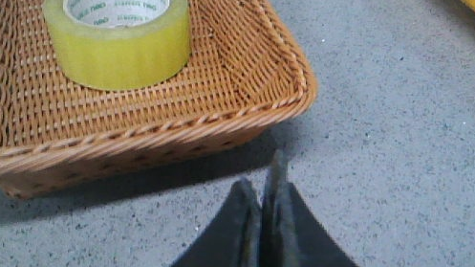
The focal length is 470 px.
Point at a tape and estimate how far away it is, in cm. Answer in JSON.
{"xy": [121, 8], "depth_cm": 42.0}
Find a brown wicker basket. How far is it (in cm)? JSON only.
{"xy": [41, 134], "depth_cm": 33.7}
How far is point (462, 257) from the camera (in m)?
0.30
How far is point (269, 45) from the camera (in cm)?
35.9
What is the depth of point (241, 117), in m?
0.28
